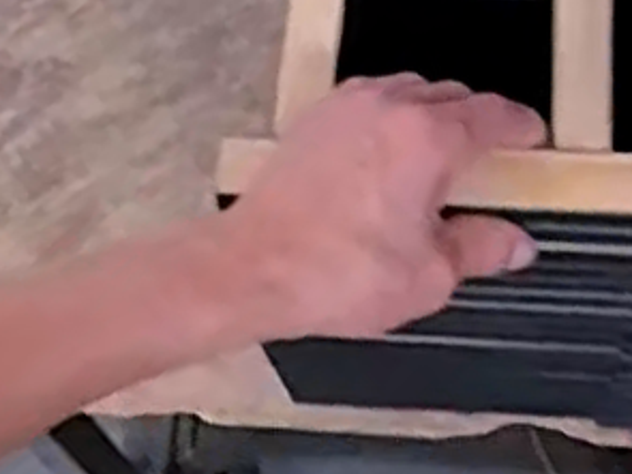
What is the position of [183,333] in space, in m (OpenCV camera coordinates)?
(-0.046, 0.033, 0.467)

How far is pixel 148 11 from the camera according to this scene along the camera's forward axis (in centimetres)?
96.5

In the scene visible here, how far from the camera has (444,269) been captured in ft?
1.65

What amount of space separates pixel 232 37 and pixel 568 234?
1.413 feet

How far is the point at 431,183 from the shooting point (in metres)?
0.49

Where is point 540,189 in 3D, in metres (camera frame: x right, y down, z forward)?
(0.090, -0.019, 0.532)

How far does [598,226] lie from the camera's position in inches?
21.33

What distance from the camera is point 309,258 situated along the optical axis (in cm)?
47.7

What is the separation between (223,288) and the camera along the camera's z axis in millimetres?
469

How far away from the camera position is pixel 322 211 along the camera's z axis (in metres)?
0.48

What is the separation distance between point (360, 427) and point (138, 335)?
1.234 feet

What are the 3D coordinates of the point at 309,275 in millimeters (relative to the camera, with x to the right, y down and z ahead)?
(-2, 14, 478)

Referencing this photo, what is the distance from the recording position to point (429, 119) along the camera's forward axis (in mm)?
500

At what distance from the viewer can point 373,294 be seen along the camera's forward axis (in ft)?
1.63
